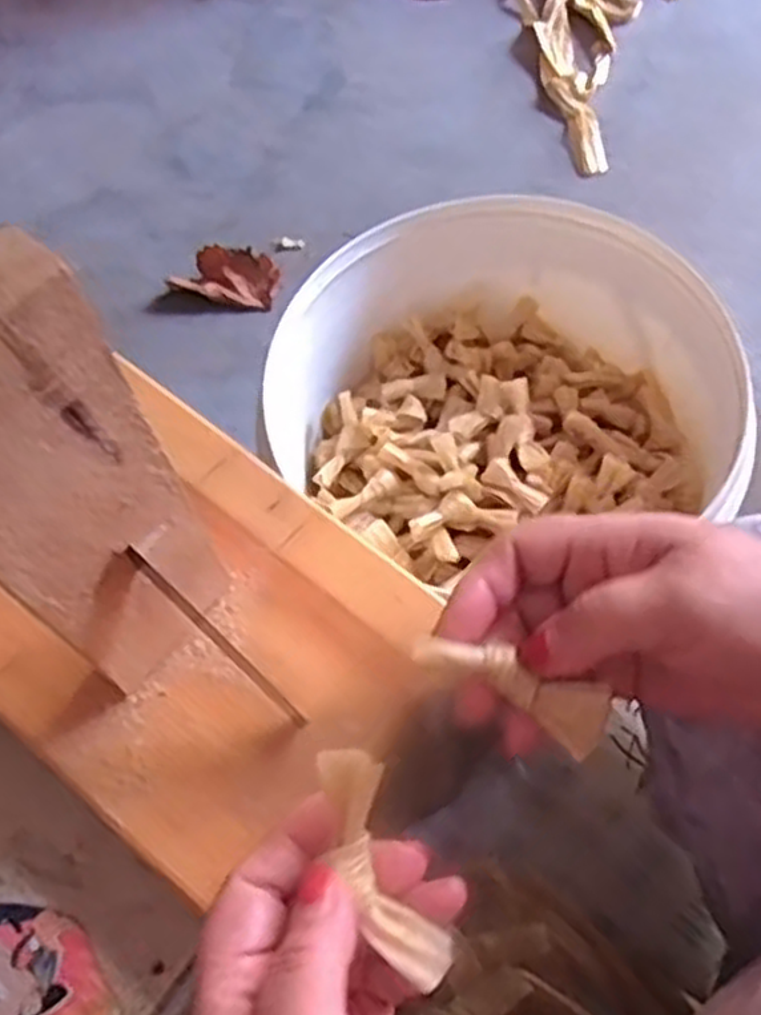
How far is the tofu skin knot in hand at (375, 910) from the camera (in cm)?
28.5
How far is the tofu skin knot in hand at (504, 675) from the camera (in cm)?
31.3
